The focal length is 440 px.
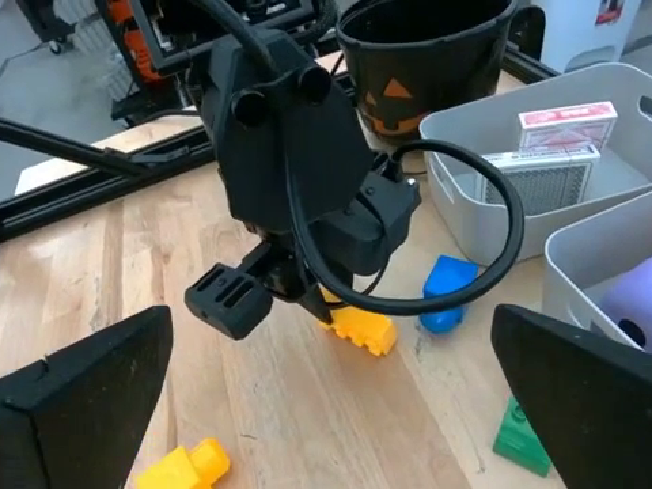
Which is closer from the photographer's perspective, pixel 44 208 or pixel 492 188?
pixel 492 188

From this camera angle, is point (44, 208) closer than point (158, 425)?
No

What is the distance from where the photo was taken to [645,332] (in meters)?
0.26

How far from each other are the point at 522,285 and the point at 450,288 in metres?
0.07

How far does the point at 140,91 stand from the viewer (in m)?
2.47

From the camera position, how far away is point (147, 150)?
60.5 centimetres

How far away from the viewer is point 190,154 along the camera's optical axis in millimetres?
576

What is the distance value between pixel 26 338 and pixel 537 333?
50.0 centimetres

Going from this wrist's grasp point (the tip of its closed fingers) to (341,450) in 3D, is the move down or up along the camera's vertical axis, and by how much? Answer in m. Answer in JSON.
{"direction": "down", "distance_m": 0.125}

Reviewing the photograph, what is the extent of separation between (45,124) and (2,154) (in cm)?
32.9

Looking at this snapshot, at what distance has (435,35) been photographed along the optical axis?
0.54 m

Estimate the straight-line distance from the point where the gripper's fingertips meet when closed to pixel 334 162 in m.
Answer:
0.09

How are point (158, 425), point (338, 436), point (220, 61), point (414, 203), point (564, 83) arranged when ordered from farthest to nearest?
point (564, 83), point (158, 425), point (338, 436), point (414, 203), point (220, 61)

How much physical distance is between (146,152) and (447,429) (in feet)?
1.68

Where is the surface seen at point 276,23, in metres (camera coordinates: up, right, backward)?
(0.100, -0.023, -0.197)

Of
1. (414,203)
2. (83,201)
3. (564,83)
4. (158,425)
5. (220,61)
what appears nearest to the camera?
(220,61)

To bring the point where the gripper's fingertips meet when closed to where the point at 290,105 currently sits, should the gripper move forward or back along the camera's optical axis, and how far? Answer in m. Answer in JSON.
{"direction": "forward", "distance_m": 0.051}

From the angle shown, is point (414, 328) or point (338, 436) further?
point (414, 328)

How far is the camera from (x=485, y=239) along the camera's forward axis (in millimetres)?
365

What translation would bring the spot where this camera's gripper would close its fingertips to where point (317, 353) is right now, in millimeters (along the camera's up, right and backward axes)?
(-71, -9, -253)

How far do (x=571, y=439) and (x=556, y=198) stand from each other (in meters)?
0.35

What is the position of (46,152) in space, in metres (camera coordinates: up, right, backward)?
(0.112, -0.340, -0.504)

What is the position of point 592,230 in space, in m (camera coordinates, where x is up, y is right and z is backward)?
(0.009, 0.178, -0.308)

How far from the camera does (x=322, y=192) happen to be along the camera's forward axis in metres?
0.18

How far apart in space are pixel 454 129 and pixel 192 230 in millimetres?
302

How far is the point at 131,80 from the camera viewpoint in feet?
8.15

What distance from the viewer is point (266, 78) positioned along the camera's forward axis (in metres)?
0.16
